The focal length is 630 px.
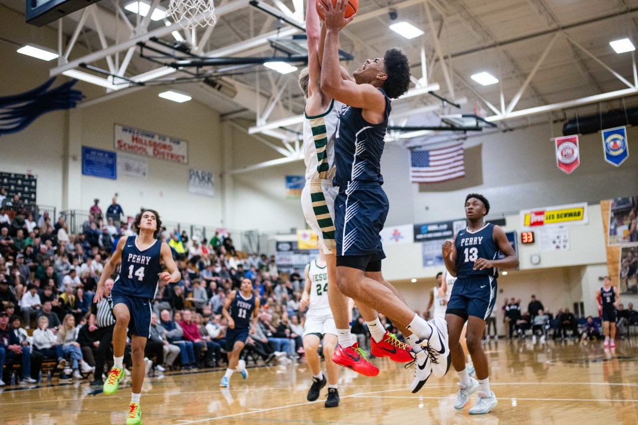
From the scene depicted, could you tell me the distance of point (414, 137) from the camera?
83.9 ft

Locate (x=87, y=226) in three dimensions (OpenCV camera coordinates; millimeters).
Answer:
(-7130, 429, 19229)

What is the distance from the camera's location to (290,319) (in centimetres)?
1990

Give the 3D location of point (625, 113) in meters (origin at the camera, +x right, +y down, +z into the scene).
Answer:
(11.20, -3.63, 22.97)

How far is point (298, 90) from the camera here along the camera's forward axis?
1036 inches

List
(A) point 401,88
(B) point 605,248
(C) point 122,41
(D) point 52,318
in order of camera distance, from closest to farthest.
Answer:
(A) point 401,88
(D) point 52,318
(C) point 122,41
(B) point 605,248

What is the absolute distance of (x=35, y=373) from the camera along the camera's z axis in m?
12.1

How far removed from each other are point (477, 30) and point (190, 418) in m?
17.9

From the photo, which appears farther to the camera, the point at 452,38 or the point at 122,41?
the point at 452,38

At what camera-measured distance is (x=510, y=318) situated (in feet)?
83.8

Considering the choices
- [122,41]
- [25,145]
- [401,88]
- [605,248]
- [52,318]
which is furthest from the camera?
[605,248]

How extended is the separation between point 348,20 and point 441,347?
2.40 m

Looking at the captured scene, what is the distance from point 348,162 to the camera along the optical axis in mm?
4430

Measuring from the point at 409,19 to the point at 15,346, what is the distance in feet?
48.6

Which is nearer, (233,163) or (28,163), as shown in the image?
(28,163)

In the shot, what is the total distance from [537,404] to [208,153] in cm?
2384

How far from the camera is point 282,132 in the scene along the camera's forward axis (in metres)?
26.0

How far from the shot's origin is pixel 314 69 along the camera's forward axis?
14.4 ft

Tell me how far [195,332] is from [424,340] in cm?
1175

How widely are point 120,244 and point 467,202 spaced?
3.79m

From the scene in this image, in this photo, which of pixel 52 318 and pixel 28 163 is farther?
pixel 28 163

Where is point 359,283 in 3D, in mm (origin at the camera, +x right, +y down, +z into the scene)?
(276, 481, 4225)

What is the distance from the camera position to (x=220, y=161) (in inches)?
1151
